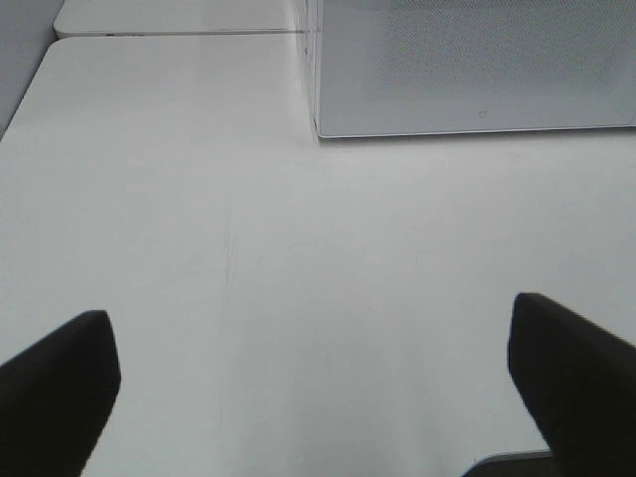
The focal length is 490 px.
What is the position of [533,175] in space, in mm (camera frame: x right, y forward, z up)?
(233, 531, 45)

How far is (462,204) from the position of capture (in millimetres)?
504

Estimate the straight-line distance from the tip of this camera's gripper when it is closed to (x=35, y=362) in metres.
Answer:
0.060

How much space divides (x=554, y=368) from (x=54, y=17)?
2.941ft

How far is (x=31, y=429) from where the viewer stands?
0.087m

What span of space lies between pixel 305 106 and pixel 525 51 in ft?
0.841

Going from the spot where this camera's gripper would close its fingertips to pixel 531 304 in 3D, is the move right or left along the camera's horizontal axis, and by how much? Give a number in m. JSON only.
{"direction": "right", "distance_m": 0.049}

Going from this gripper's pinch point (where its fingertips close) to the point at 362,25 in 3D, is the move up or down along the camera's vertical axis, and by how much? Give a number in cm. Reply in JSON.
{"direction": "up", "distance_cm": 20.8}

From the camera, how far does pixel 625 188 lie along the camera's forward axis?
51.7 centimetres

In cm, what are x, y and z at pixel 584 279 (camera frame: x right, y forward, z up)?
(24.0, 44.2, -5.6)

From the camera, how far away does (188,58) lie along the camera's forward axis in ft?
2.281

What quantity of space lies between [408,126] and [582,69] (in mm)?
182

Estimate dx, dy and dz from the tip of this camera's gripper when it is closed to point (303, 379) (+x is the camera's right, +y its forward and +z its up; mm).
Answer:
(-10, 262, -95)

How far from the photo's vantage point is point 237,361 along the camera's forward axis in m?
0.393

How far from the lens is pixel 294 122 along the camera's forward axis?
59.6 cm

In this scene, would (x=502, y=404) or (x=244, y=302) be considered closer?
(x=502, y=404)

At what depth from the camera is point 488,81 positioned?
51.3cm

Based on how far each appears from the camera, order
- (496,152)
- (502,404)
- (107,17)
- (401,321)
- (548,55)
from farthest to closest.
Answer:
(107,17) → (496,152) → (548,55) → (401,321) → (502,404)

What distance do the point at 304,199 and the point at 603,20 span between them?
1.093 ft

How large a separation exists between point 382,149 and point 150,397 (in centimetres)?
34.8

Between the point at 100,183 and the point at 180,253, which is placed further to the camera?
the point at 100,183

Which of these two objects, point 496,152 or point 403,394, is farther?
point 496,152

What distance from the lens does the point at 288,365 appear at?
390mm

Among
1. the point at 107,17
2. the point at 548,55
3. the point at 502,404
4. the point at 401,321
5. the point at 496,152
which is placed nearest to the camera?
the point at 502,404

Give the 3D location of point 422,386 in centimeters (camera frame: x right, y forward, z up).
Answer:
(8.2, 37.9, -13.0)

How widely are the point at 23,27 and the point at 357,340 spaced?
63.1 centimetres

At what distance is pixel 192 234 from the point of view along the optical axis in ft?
1.575
